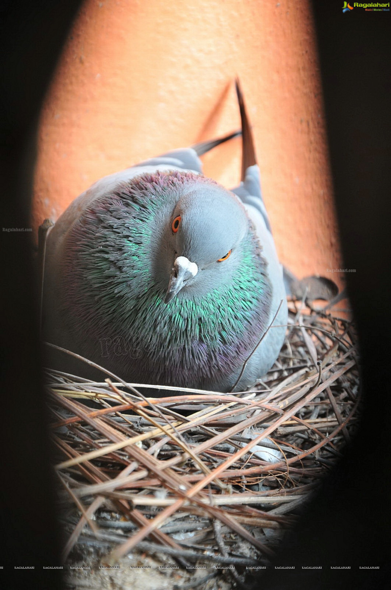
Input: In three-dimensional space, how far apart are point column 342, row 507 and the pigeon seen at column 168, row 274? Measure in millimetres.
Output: The distance is about 150 millimetres.
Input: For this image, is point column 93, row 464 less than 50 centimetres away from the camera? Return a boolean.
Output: True
